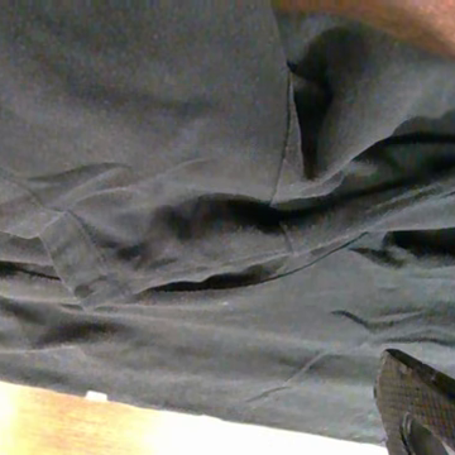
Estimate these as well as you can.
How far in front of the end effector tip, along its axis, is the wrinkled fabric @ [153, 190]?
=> about 3.5 in
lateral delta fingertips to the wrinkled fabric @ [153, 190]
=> left: 0.4 in
